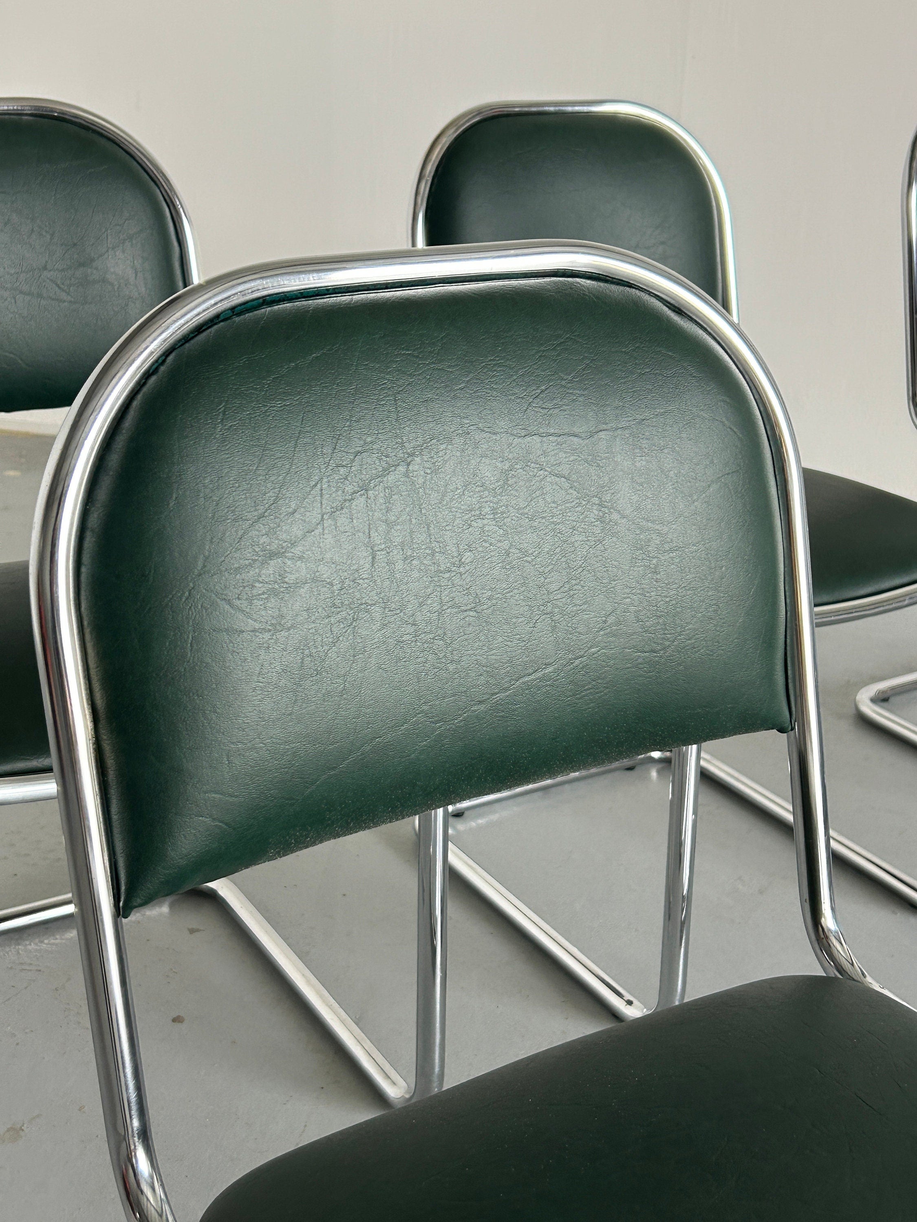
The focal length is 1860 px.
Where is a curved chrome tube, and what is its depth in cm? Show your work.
Pixel: (583, 110)
Edge pixels: (434, 139), (728, 201)
Size in pixels = sqrt((728 - 434)^2 + (201 - 139)^2) = 300 px
Actual size ≈ 33.6 cm
Distance from the camera = focal length * actual size / size in pixels = 1860 * 33.6 / 300 = 208.3 cm
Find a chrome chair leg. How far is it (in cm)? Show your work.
Pixel: (424, 972)
Edge pixels: (419, 818), (422, 1096)
Size in pixels = sqrt((422 - 419)^2 + (1096 - 818)^2) = 278 px
Actual size ≈ 24.9 cm
Distance from the camera = focal length * actual size / size in pixels = 1860 * 24.9 / 278 = 166.6 cm
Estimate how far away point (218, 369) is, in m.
1.19
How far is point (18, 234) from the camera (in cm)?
184.2
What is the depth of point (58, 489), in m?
1.17
